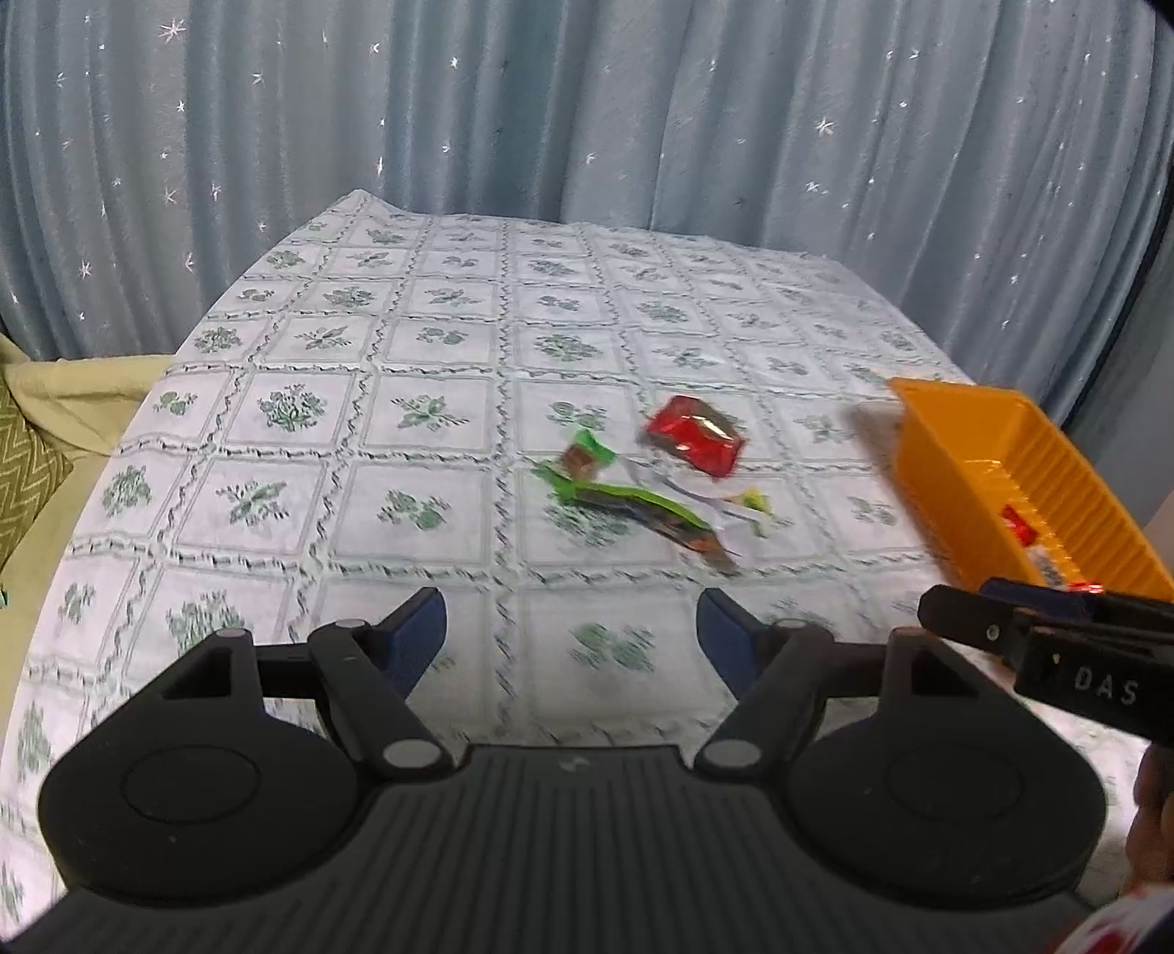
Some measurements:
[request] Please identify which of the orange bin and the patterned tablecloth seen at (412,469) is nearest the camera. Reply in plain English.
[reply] That would be the patterned tablecloth.
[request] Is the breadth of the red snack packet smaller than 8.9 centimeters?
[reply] yes
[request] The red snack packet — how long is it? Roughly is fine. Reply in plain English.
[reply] I'd guess 6 centimeters.
